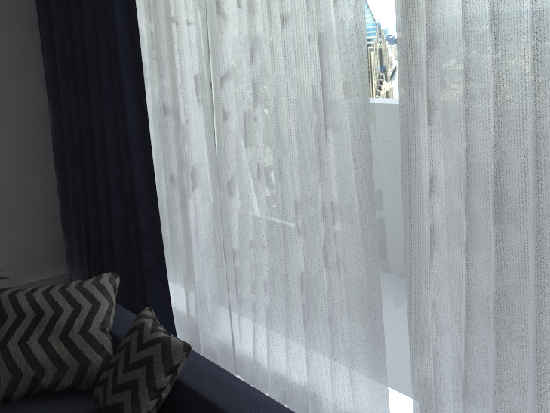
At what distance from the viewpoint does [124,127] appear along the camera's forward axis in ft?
13.2

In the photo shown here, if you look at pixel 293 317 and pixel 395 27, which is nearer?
pixel 395 27

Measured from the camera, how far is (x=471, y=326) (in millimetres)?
2174

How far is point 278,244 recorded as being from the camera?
122 inches

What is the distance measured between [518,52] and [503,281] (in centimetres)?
68

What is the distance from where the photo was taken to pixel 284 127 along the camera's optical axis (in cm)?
287

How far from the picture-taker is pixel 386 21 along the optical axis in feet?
7.87

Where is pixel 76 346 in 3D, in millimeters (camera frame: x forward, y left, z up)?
(2915, 820, -571)

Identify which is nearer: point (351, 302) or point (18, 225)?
point (351, 302)

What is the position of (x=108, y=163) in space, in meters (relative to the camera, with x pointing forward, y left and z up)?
(4.16, 1.02, 0.27)

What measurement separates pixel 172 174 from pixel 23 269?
200cm

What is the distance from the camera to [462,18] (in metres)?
1.99

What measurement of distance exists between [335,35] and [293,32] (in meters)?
0.23

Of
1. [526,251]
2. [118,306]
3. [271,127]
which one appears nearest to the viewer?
[526,251]

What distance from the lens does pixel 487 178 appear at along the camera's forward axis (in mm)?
2047

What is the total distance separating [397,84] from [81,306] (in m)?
1.65

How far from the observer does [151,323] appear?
2.75 m

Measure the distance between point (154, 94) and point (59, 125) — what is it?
1.39 meters

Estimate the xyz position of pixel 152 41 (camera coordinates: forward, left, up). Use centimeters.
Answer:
(365, 68, 91)

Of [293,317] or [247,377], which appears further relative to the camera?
[247,377]

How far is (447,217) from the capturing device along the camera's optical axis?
84.6 inches

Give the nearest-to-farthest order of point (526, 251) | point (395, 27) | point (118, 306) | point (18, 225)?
point (526, 251), point (395, 27), point (118, 306), point (18, 225)

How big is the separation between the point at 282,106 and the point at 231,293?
43.6 inches
